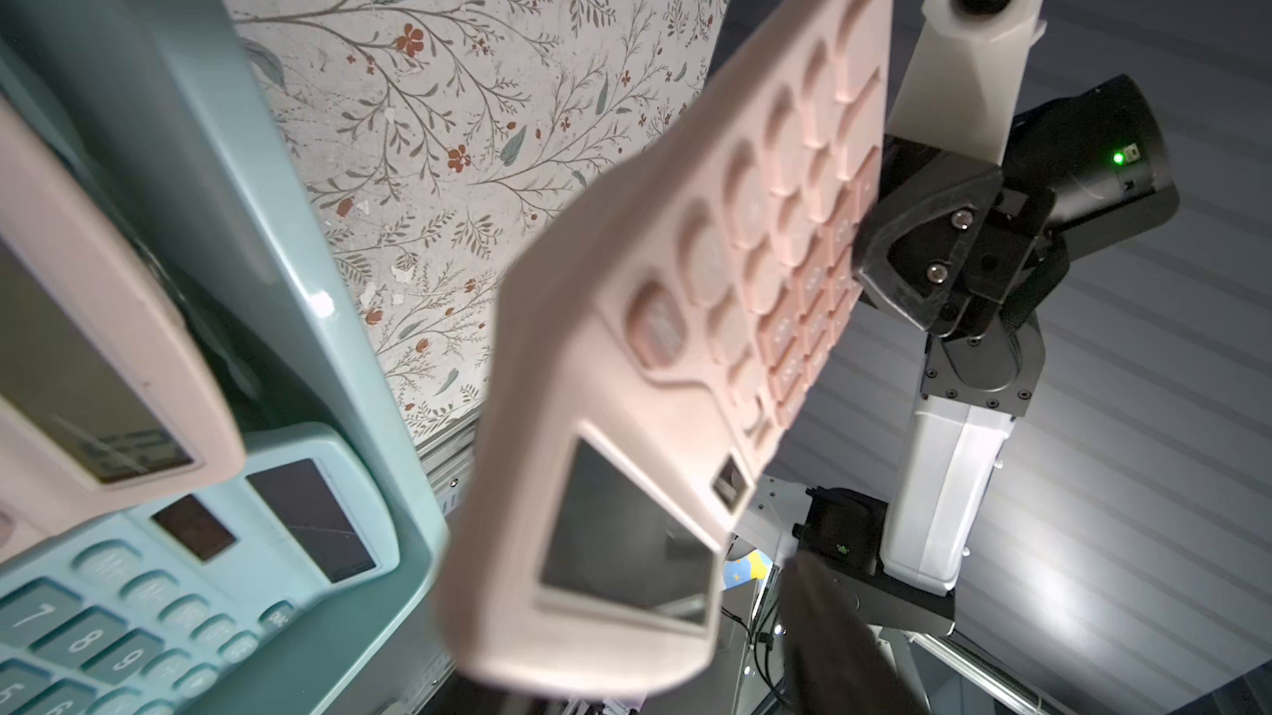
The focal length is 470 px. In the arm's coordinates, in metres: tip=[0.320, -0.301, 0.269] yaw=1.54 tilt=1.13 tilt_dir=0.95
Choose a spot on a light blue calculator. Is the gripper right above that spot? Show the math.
Light blue calculator: at (146, 600)
Spot straight below the gripper: (318, 339)
Error right in the picture ~ -0.083 m
Error up in the picture ~ -0.066 m
Picture right, in the arm's axes = (cos(yaw), sin(yaw)) = (cos(1.54), sin(1.54)) = (0.031, 1.000)
Picture up, in the arm's axes = (-sin(yaw), cos(yaw)) = (-1.000, 0.031)
Move = error right * picture right + error up * picture up = -0.083 * (0.031, 1.000) + (-0.066) * (-1.000, 0.031) = (0.063, -0.085) m
Target = tip + move = (0.320, -0.301) + (0.063, -0.085) = (0.383, -0.386) m
Distance to move = sqrt(0.063**2 + (-0.085)**2) = 0.106 m
Lined up (within 0.02 m)? 0.106 >= 0.02, so no
